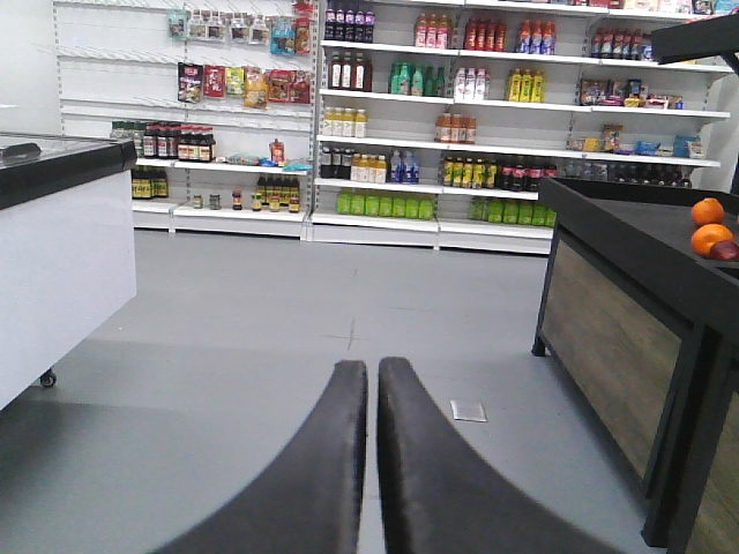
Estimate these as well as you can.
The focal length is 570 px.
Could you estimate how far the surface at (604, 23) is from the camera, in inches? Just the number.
149.1
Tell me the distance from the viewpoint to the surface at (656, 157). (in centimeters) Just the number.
383.1
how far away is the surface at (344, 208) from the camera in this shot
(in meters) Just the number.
4.081
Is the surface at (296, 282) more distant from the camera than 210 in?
No
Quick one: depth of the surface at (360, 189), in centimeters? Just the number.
409.0
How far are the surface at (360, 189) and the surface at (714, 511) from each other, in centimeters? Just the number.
319.2
